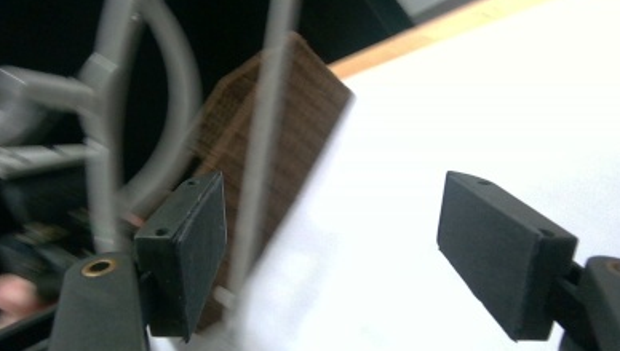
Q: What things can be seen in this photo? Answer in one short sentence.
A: Two gripper fingers, blurry grey tubes, a brown textured object and a white surface with a wooden edge.
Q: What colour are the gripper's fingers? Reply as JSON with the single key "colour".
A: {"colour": "black"}
Q: Is the point seen at x=313, y=109 nearer than 110 centimetres to the camera or not? Return a boolean.
A: True
Q: Tell me: the surface at x=523, y=243 or the surface at x=224, y=66, which is nearer the camera? Use a full sentence.
A: Comparing the surface at x=523, y=243 with the surface at x=224, y=66, the nearer to the camera is the surface at x=523, y=243.
Q: camera-to-surface at x=427, y=114 minus camera-to-surface at x=211, y=220? In centimetres, please. Round it. Use a full sentence.
A: The additional distance from the camera to the surface at x=427, y=114, beyond the surface at x=211, y=220, is 28 centimetres.
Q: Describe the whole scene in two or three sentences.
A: The gripper's two dark fingers reach in from the lower part of the view, with a bright white surface between and beyond them. On the left, out-of-focus grey tubes stand in front of a brown object with a fine textured pattern. The background at the upper left is very dark, and a strip of light wood runs along the far edge of the white surface.
